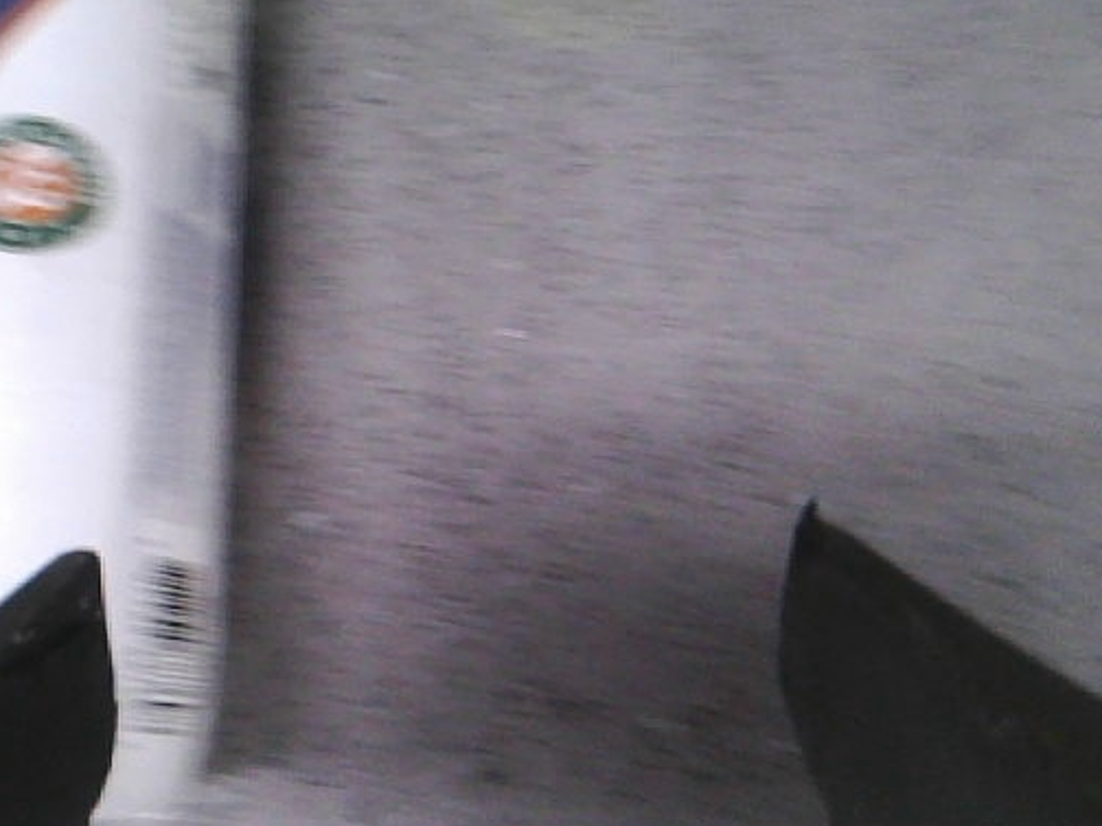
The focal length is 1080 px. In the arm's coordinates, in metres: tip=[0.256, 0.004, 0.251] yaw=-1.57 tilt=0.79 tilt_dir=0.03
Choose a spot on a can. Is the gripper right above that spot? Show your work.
Can: at (42, 384)
Spot straight below the gripper: (477, 721)
Error right in the picture: about -0.079 m
Error up in the picture: about 0.057 m
Picture right, in the arm's axes = (cos(yaw), sin(yaw)) = (cos(-1.57), sin(-1.57)) = (0.001, -1.000)
Picture up, in the arm's axes = (-sin(yaw), cos(yaw)) = (1.000, 0.001)
Move = error right * picture right + error up * picture up = -0.079 * (0.001, -1.000) + 0.057 * (1.000, 0.001) = (0.057, 0.079) m
Target = tip + move = (0.256, 0.004) + (0.057, 0.079) = (0.313, 0.083) m
Length of the move = sqrt(0.057^2 + 0.079^2) = 0.097 m
Lined up (within 0.02 m)? 0.097 >= 0.02, so no
